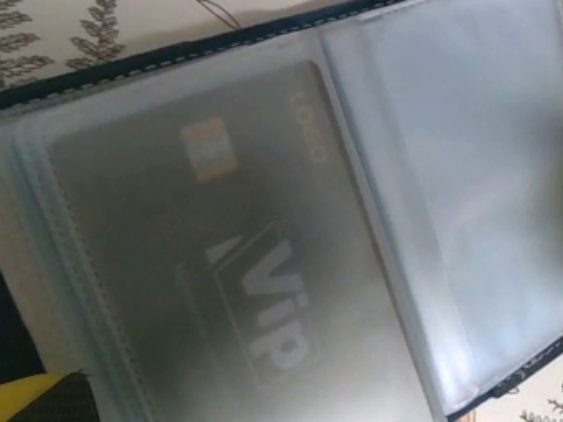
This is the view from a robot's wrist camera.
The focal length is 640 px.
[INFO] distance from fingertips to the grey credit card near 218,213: 1.9 in.
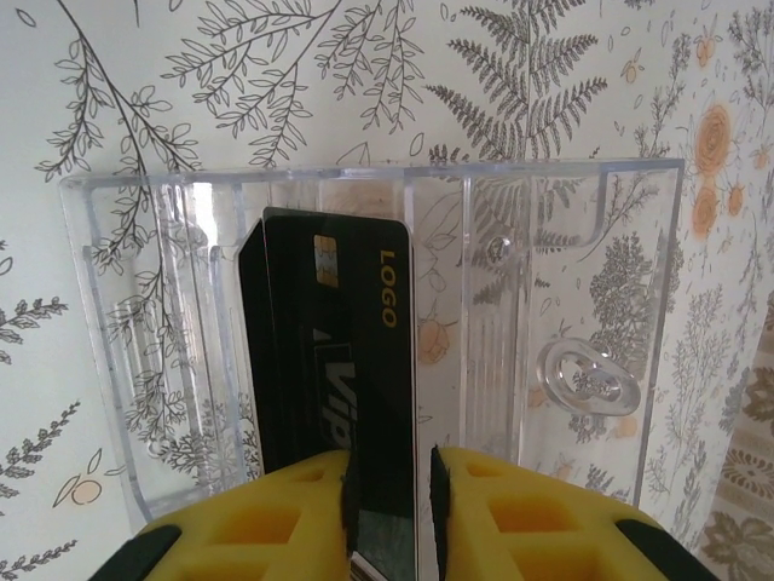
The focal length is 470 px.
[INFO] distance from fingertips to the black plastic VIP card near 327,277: 1.6 in.
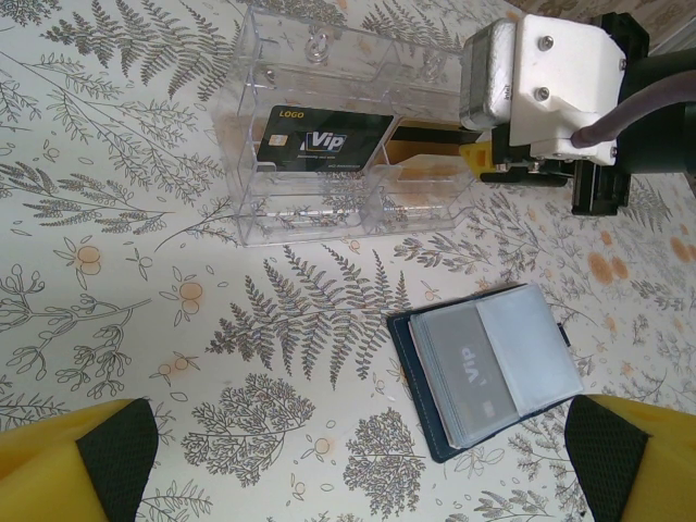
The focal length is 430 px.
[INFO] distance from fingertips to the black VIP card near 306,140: 8.4 in.
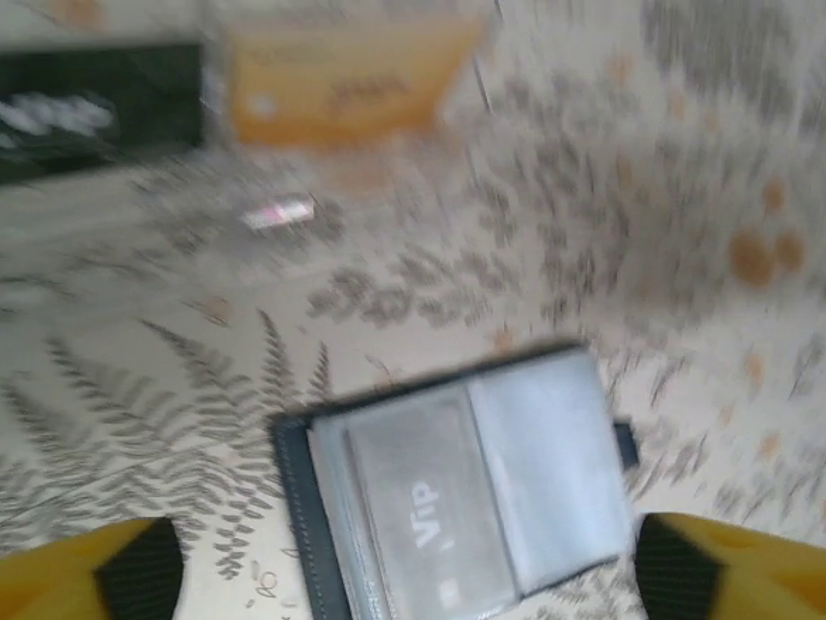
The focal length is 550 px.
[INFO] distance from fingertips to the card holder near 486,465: 5.8 in.
